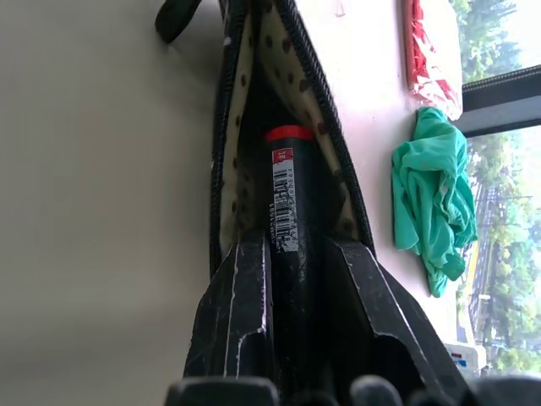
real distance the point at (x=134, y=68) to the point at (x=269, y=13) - 5.6 cm
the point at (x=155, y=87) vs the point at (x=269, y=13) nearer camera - the point at (x=269, y=13)
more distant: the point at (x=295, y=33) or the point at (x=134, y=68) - the point at (x=134, y=68)
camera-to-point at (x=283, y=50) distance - 9.2 cm
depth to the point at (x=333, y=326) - 7.5 cm
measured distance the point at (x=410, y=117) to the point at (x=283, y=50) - 34.1 cm
